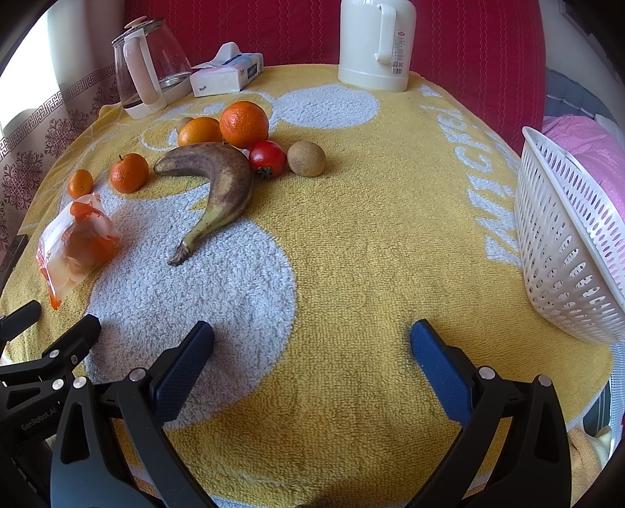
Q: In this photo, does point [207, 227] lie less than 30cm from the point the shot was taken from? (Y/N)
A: Y
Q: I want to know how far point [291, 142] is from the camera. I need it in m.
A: Approximately 0.204m
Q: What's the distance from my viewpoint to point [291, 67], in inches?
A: Approximately 14.6in
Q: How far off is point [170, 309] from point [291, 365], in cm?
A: Approximately 7.4cm
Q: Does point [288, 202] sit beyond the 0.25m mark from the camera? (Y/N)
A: N
